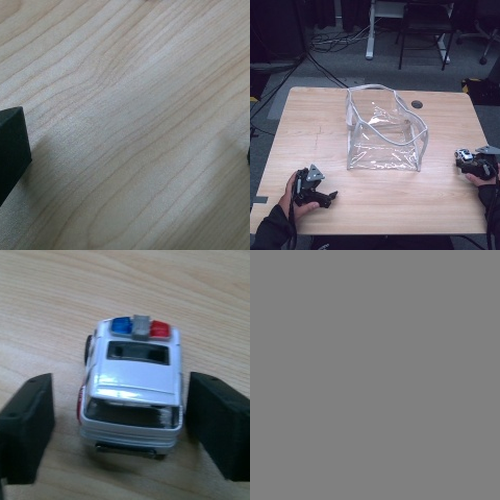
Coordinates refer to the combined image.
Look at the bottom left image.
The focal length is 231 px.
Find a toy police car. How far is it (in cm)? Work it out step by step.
Pixel: (133, 385)
Endpoints: (124, 453), (142, 316)
Size in the image = √((142 - 124)² + (453 - 316)²) = 138 px
Real size ≈ 5.5 cm
Distance from the camera = focal length · real size / size in the image = 231 · 5.5 / 138 = 9.2 cm
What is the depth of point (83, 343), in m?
0.128
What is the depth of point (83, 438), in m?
0.101
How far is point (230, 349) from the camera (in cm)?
12.6
